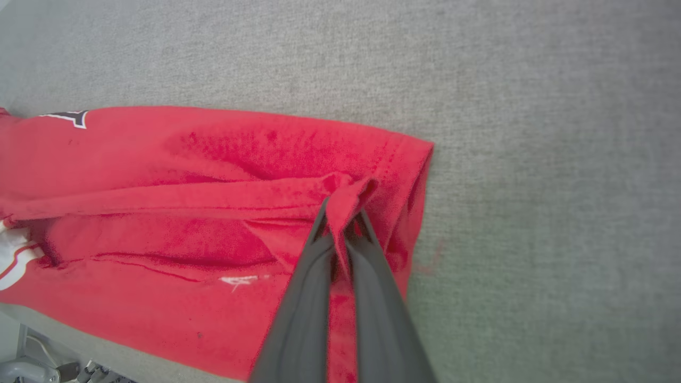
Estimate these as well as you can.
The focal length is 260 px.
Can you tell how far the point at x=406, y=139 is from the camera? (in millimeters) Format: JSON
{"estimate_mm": 114}
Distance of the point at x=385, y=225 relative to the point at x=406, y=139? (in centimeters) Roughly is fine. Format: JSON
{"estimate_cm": 4}
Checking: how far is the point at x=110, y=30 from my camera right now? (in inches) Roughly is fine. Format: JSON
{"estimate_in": 8}
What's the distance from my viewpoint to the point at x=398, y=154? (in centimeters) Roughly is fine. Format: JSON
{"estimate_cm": 11}
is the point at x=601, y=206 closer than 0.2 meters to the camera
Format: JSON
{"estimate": true}
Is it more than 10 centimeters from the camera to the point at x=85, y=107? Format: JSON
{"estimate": true}
